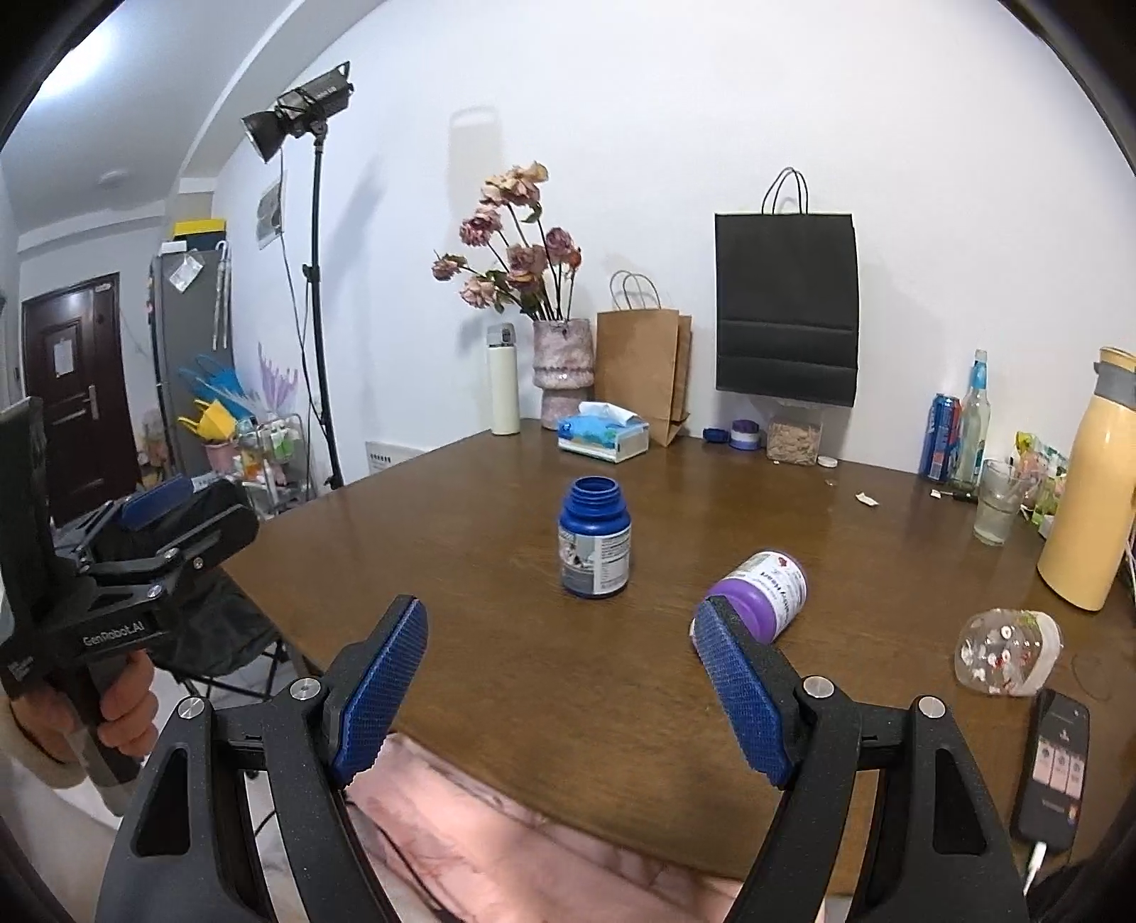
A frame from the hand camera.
- the tissue box width estimate: 9.9cm
- the blue bottle at (593, 517) measured width: 6.0cm
- farther of the purple bottle at (767, 591) and the blue bottle at (593, 517): the blue bottle
